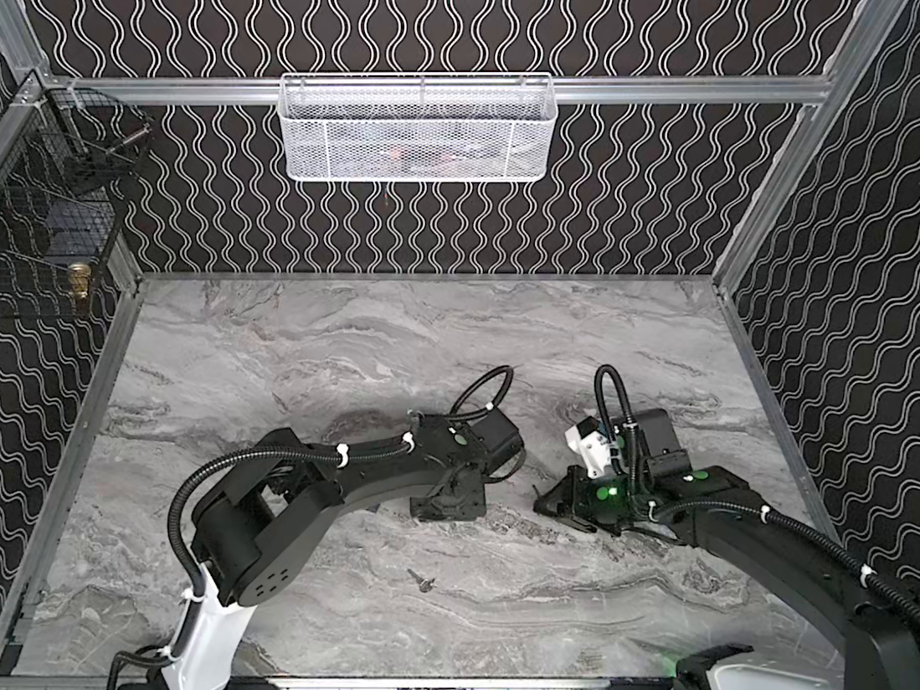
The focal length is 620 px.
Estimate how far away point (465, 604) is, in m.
0.85
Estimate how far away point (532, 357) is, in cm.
110.9
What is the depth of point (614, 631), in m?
0.82
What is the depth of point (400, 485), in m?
0.60
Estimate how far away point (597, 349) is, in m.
1.12
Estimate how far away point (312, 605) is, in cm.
84.1
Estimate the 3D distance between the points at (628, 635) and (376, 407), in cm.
49.3
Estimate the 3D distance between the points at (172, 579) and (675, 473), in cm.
67.0
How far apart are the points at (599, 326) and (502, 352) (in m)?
0.20
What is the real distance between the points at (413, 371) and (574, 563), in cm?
39.9
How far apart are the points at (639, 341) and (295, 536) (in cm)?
84.8
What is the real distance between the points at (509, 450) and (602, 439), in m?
0.14
